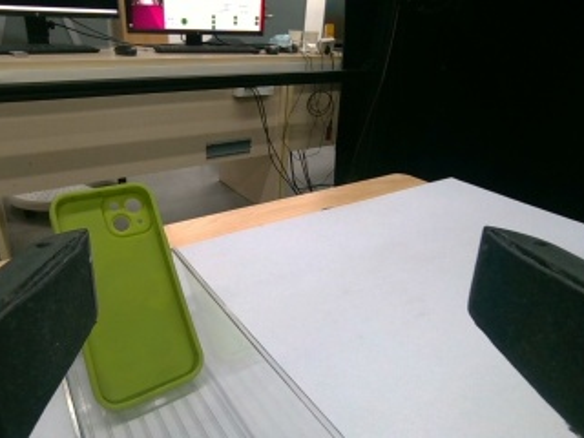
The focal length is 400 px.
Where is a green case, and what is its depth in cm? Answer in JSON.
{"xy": [141, 351], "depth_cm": 27.3}
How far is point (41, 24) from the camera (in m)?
1.574
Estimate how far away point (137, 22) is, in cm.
164.2
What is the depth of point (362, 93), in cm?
152.1
